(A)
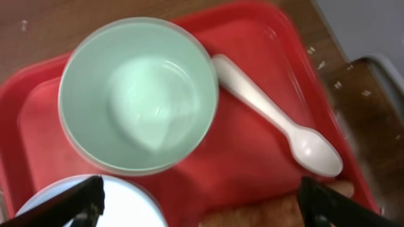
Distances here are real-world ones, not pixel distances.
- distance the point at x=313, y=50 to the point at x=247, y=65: 7.6 cm.
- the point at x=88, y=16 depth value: 21.4 cm.
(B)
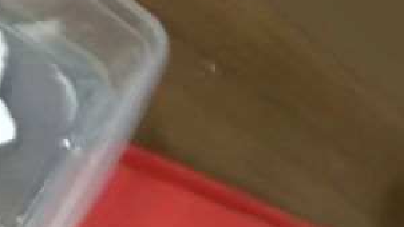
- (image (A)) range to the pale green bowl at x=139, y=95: 19.9 cm.
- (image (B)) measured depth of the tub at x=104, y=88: 33.0 cm.
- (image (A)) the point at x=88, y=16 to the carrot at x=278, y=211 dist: 26.2 cm.
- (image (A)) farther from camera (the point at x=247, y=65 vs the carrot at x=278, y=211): The point at x=247, y=65.
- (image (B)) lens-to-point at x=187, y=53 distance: 39.0 cm.
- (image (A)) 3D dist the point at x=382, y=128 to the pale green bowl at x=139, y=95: 24.8 cm.
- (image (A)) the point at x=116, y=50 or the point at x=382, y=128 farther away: The point at x=382, y=128.
